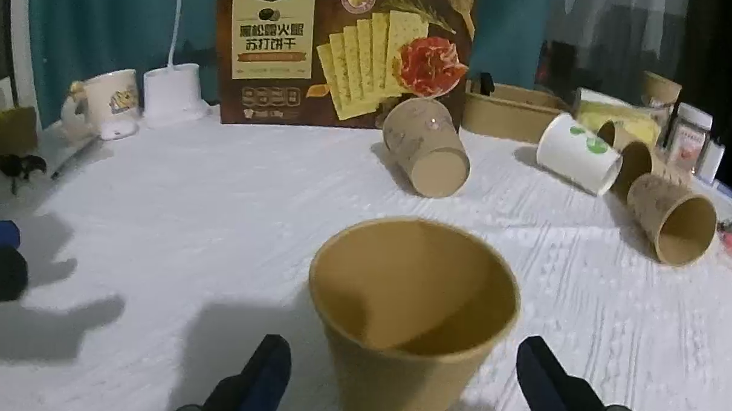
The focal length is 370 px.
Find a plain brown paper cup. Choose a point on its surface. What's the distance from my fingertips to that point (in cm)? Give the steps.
Where the fingertips would meet: at (405, 342), depth ≈ 12.9 cm
Plain brown paper cup: at (421, 137), depth ≈ 32.1 cm
Forward = object depth - fingertip depth = 32.1 - 12.9 = 19.2 cm
Right of the fingertips ≈ 1.5 cm
Down from the fingertips ≈ -12.8 cm
Straight-line distance = √(forward² + right² + down²) = √(19.2² + 1.5² + (-12.8)²) = 23.1 cm
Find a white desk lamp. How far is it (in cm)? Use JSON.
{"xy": [172, 91], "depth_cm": 45.4}
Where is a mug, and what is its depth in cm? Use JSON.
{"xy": [112, 102], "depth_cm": 40.4}
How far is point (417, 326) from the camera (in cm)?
17.5
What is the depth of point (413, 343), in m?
0.180
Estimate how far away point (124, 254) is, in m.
0.229
